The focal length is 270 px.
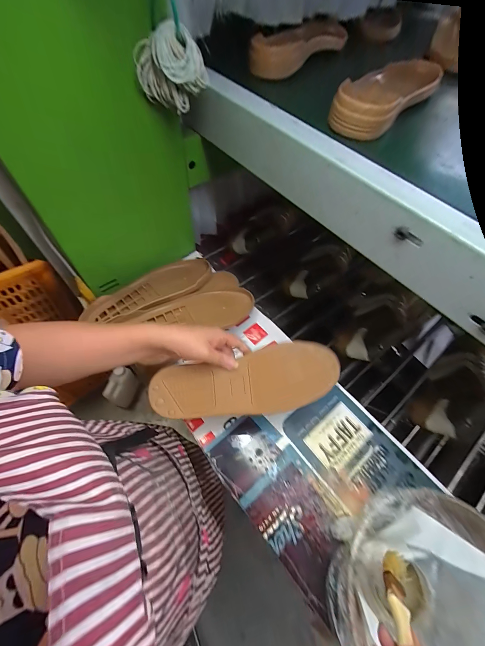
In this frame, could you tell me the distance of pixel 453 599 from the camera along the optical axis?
31.7 cm

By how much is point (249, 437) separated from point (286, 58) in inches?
24.40

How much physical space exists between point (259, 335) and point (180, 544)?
1.199 ft

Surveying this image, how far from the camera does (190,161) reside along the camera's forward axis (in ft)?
1.71

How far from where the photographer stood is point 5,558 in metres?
0.16

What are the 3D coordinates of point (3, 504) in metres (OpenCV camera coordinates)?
(-0.149, 0.113, 0.167)

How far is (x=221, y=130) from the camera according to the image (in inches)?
17.66

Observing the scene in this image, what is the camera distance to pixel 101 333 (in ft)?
1.18

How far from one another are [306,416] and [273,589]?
0.96m

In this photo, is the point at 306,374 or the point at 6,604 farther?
the point at 306,374

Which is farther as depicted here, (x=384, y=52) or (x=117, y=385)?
(x=117, y=385)

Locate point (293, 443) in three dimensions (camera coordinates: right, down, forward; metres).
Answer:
(0.089, 0.211, 0.472)

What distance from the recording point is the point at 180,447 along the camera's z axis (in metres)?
0.50

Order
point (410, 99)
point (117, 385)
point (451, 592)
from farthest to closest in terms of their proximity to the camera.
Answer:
point (117, 385) → point (410, 99) → point (451, 592)

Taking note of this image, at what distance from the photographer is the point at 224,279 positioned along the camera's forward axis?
2.007ft

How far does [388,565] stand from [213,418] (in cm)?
30.1

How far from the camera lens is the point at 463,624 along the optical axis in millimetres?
300

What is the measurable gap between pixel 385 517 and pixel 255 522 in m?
0.19

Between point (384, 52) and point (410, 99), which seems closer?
point (410, 99)

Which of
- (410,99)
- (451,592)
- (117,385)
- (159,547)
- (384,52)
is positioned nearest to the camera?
(159,547)

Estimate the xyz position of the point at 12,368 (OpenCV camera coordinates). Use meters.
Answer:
(-0.233, 0.046, 0.273)

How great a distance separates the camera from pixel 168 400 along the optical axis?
0.41 metres

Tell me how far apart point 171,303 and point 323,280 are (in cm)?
37.4
